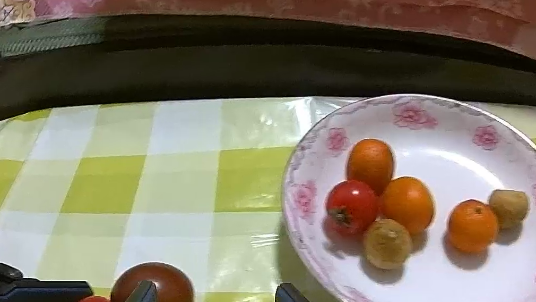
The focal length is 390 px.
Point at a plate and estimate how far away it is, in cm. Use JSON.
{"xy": [467, 153], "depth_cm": 23.3}
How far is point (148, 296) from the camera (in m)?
0.124
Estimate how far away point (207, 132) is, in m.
0.297
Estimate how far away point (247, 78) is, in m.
0.312
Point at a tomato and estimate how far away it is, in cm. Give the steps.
Position in the image: (352, 201)
Edge pixels: (333, 187), (369, 225)
Size in the image = √((369 − 333)² + (225 − 187)²) = 52 px
Physical size ≈ 2.8 cm
Distance = focal length × physical size ÷ size in the image = 390 × 2.8 ÷ 52 = 21.0 cm
